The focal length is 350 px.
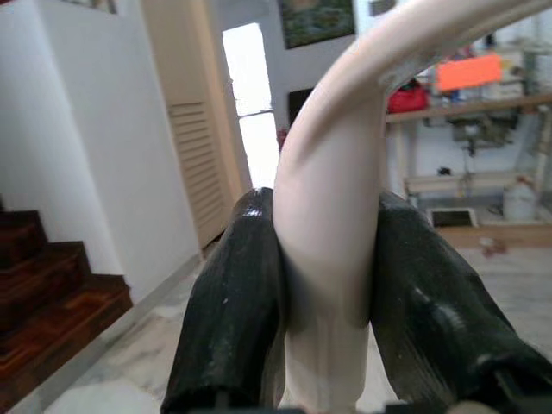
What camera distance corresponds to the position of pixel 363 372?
0.093 metres

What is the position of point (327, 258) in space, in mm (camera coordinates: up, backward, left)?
(-11, -65, -10)

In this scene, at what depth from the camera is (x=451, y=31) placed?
0.223 ft

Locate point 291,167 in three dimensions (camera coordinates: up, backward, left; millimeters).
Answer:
(6, -62, -3)

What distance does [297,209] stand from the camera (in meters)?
0.064

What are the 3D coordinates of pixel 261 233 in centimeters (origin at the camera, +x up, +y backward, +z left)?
(-0.6, -6.8, 0.3)

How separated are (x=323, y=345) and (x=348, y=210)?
0.034 meters

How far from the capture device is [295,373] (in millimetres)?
86

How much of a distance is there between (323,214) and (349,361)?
42 mm

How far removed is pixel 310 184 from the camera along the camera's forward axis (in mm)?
62

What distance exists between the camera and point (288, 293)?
7.1cm

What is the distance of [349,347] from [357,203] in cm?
3.7

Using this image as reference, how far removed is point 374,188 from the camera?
6.3cm

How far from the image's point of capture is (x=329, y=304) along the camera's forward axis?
70mm

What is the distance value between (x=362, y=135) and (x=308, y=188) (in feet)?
0.043

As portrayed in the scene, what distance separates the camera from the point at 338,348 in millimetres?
78

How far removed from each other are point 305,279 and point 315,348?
21 mm
